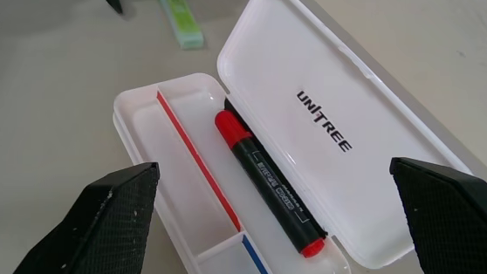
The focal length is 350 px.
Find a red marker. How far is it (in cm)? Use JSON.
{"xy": [268, 186], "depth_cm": 25.1}
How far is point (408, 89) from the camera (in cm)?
40.7
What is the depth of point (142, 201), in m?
0.09
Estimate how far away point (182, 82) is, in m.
0.29
